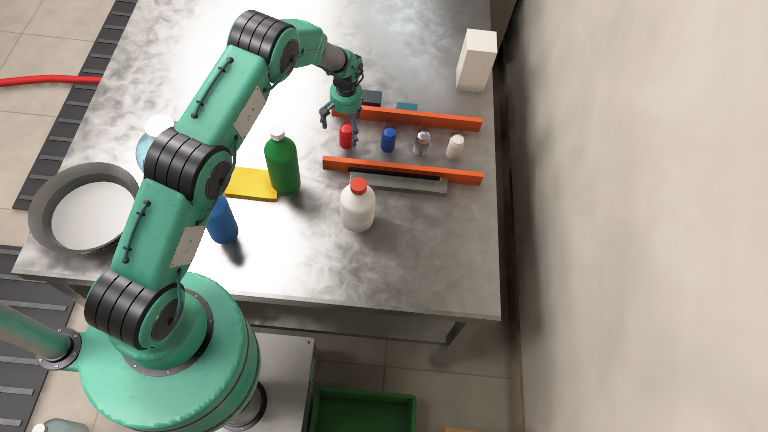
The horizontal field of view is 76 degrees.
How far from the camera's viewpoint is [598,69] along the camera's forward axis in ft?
5.663

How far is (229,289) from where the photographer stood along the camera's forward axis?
1.524 meters

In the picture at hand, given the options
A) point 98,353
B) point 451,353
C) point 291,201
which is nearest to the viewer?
point 98,353

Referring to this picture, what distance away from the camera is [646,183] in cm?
134.7

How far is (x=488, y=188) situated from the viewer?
1.765 m

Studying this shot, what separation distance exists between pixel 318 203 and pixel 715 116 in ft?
3.728

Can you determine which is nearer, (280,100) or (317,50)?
(317,50)

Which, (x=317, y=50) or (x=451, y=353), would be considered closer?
(x=317, y=50)

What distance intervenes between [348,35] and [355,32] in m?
0.035

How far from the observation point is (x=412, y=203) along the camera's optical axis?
1.714 meters

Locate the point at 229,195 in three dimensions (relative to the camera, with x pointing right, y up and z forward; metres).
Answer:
(-0.516, 0.068, 1.658)

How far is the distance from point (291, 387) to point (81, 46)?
2.552 meters

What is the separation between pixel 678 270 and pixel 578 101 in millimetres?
900

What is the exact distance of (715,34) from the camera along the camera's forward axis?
1.124 metres

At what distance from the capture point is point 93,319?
0.873m

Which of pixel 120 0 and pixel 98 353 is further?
pixel 120 0

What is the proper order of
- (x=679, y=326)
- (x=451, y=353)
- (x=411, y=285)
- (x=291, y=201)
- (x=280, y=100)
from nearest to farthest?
(x=679, y=326) → (x=411, y=285) → (x=291, y=201) → (x=280, y=100) → (x=451, y=353)

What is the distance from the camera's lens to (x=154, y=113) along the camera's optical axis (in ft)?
5.960

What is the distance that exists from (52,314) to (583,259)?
7.500 feet

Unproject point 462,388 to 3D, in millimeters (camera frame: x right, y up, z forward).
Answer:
(357, -784, 2258)

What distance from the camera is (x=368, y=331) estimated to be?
2.028 meters

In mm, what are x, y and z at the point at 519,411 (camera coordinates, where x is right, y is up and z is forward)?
(582, -839, 2133)

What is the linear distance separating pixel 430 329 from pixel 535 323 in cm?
44.8
